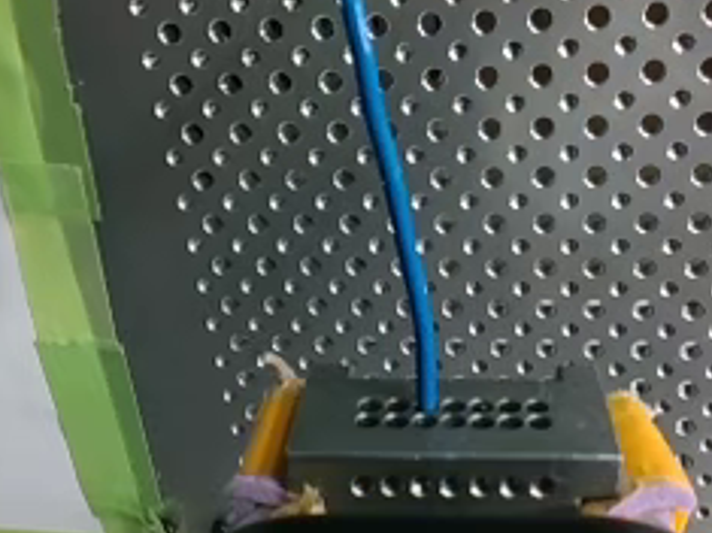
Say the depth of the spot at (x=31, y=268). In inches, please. 16.6 in.
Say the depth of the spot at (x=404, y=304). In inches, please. 15.5 in.
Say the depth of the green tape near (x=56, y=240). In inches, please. 16.2 in.
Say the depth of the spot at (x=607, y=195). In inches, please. 13.6 in.
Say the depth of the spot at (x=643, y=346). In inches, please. 14.9 in.
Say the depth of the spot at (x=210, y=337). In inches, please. 16.5 in.
